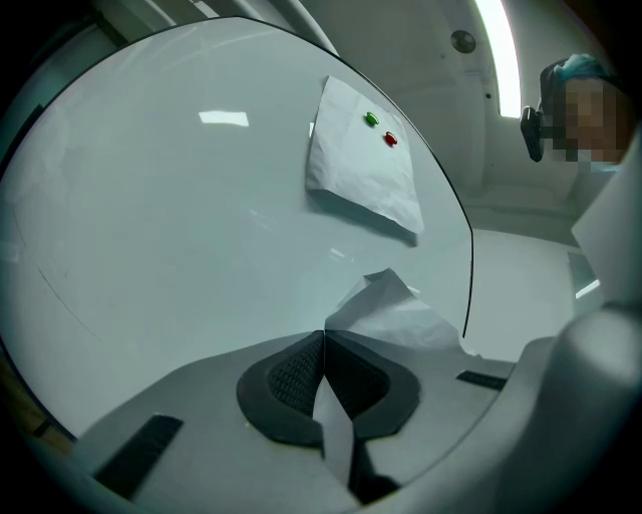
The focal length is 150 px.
What's the depth of the surface at (x=310, y=171) in this frame?
5.5 in

From this vantage point, how far off is the surface at (x=458, y=221)?
15.6 in

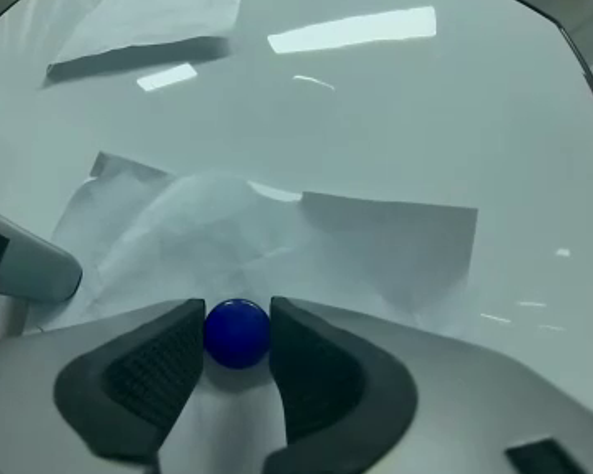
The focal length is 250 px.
What's the depth of the surface at (x=339, y=278) in this frame?
4.7 in

From this vantage point, how far off is the round blue magnet at (x=237, y=331)?
4.4 in

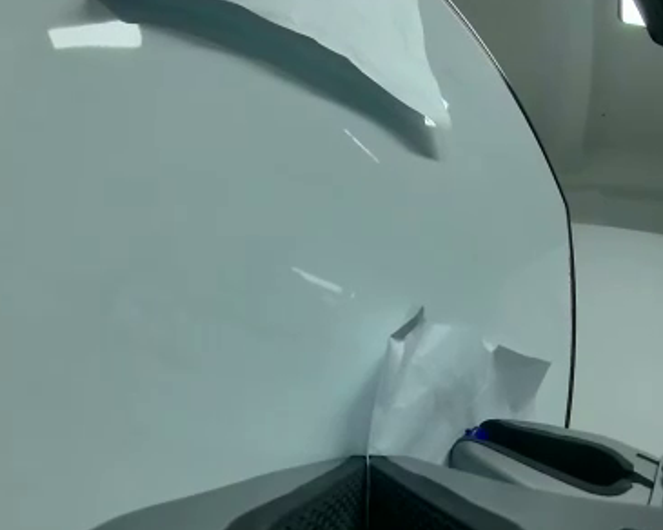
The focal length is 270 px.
What's the depth of the paper at (x=442, y=383) in this frame?
4.9 in

From this vantage point, how far off is the surface at (x=485, y=127)?
9.9 in

